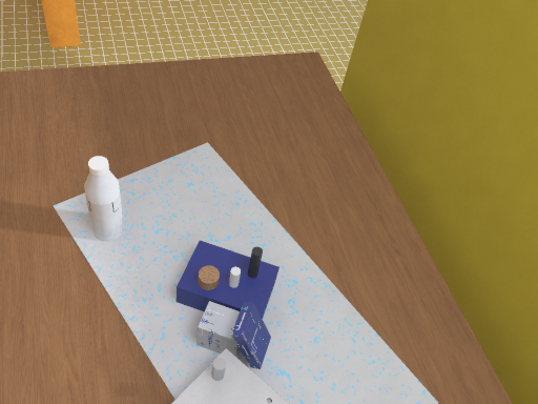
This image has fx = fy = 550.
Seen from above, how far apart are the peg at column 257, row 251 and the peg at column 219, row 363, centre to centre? 18.1 cm.
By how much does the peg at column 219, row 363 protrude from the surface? 4.0 cm.
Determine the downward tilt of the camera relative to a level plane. 50°.
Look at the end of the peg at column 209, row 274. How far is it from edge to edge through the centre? 3.4 cm.
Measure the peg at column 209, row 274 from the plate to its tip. 2.1 cm.
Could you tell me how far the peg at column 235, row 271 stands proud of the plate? 3.8 cm.
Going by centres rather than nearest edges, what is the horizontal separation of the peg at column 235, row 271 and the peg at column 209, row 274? 4.1 cm.
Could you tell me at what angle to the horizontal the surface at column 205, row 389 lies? 0°.
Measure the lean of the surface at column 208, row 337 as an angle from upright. 1°.
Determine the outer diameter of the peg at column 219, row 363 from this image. 1.8 cm.
